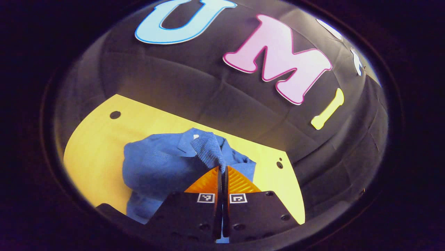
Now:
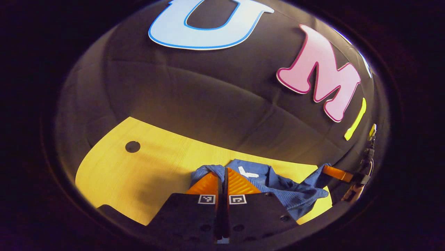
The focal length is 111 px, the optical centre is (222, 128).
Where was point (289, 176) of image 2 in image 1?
[247, 153]
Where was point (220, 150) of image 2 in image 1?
[183, 121]
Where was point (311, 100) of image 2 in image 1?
[260, 79]
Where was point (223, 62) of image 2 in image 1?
[183, 51]
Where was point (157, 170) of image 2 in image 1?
[131, 131]
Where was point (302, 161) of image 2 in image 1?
[267, 143]
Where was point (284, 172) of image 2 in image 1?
[243, 149]
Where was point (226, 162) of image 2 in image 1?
[185, 131]
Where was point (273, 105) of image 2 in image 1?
[222, 82]
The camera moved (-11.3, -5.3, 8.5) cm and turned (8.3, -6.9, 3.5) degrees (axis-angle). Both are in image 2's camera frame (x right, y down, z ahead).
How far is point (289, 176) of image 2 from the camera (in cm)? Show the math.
Match in image 1: (247, 153)
Lens distortion: too large to triangulate
Estimated depth ~ 38.0 cm
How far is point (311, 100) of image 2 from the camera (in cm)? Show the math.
Match in image 1: (260, 79)
Lens distortion: too large to triangulate
Estimated depth ~ 26.0 cm
